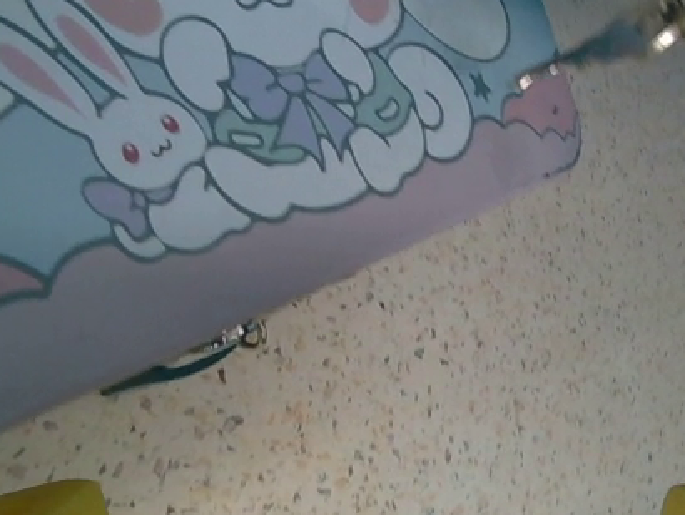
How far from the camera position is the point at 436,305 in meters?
0.217

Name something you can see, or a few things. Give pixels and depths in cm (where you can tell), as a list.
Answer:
- key [615,40]
- tin box [174,79]: 8.0 cm

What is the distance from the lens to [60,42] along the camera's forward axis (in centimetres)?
7.1

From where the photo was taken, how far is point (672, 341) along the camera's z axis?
335 millimetres

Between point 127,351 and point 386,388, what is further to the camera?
point 386,388

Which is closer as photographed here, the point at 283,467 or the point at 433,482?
the point at 283,467

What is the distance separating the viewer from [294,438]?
0.554ft

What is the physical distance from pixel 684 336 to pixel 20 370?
360 millimetres

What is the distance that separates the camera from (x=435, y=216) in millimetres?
107

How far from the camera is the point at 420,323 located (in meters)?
0.209

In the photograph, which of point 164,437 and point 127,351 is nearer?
point 127,351

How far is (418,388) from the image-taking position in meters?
0.202

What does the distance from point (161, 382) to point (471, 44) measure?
0.324ft

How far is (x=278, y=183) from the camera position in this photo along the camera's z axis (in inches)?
3.42

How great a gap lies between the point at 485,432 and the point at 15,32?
19.1cm

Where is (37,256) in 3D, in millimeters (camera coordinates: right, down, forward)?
(-30, 0, 65)

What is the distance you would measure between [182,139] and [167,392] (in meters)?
0.086

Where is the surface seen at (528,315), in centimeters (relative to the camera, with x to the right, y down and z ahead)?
(7.3, 2.3, 25.1)
